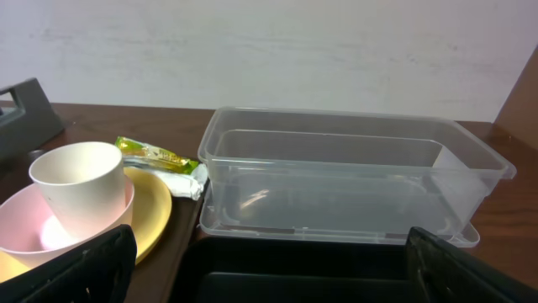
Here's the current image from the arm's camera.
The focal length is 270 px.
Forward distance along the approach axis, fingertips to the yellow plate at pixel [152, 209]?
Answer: About 18.4 cm, forward only.
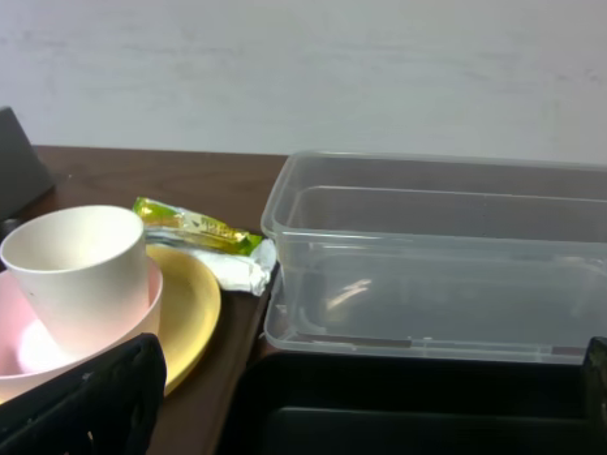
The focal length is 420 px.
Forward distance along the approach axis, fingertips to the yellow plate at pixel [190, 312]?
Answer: About 18.3 cm, forward only.
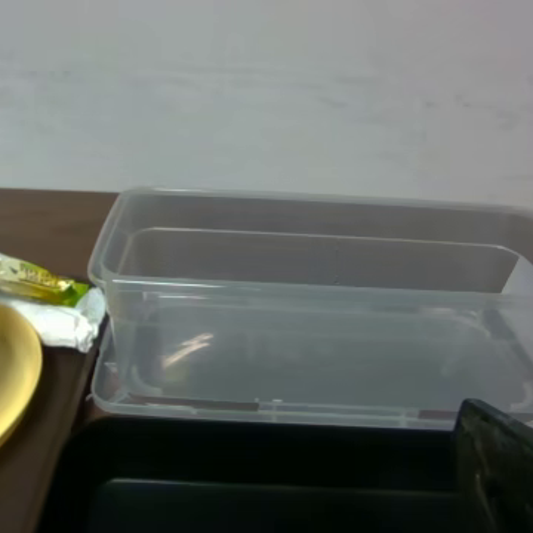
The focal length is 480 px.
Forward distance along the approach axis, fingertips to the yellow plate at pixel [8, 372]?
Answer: About 18.3 cm, forward only.
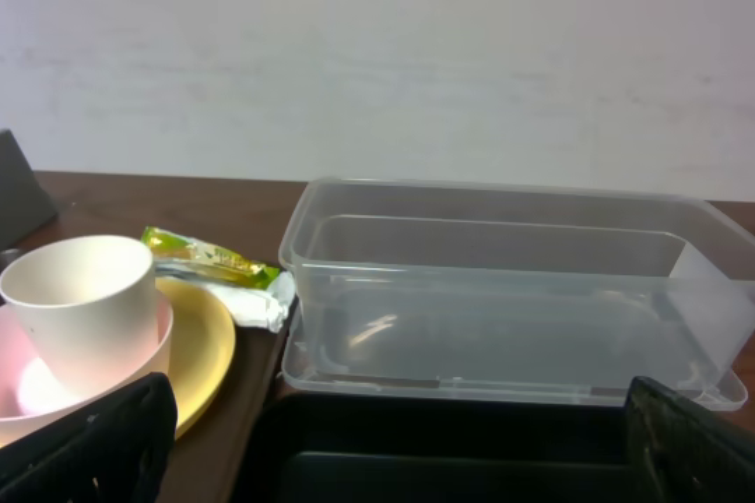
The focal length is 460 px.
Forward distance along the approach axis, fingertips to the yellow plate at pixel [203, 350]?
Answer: About 18.2 cm, forward only.
